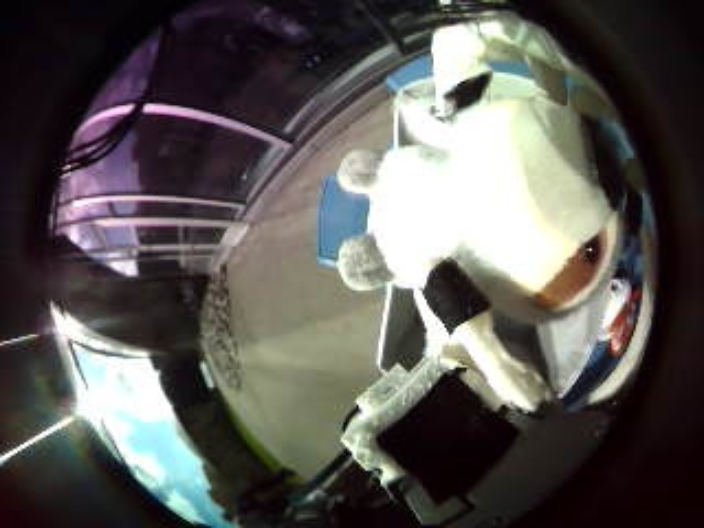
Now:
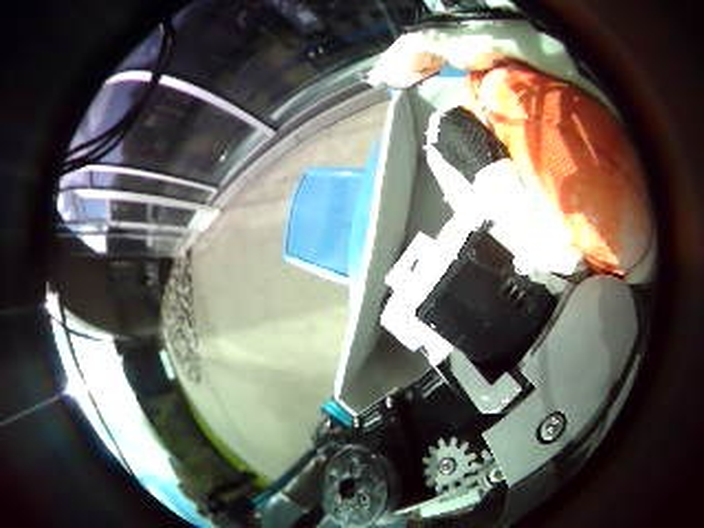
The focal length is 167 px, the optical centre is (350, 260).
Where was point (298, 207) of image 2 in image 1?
[325, 212]
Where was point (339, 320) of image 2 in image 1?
[374, 317]
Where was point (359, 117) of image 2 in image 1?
[369, 118]
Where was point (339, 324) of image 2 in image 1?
[374, 321]
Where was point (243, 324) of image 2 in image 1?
[280, 329]
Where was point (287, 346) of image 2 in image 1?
[324, 347]
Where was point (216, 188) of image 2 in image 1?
[243, 204]
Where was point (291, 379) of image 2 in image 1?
[329, 379]
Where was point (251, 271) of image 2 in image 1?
[286, 278]
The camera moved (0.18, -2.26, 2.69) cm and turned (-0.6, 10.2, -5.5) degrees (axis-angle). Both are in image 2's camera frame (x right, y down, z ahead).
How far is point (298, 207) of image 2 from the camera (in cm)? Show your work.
Same point in image 1: (325, 212)
Lens distortion: small
Without the rotation = (325, 212) rotated by (0.6, -10.2, 5.5) degrees = (298, 204)
Parallax in y = 204 - 207 = -3 px, too small to triangulate
Estimated depth ≈ 78.8 cm
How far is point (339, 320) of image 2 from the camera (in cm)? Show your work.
Same point in image 1: (374, 317)
Lens distortion: small
Without the rotation = (374, 317) rotated by (0.6, -10.2, 5.5) degrees = (339, 315)
Parallax in y = 315 - 320 = -5 px, too small to triangulate
Estimated depth ≈ 119.8 cm
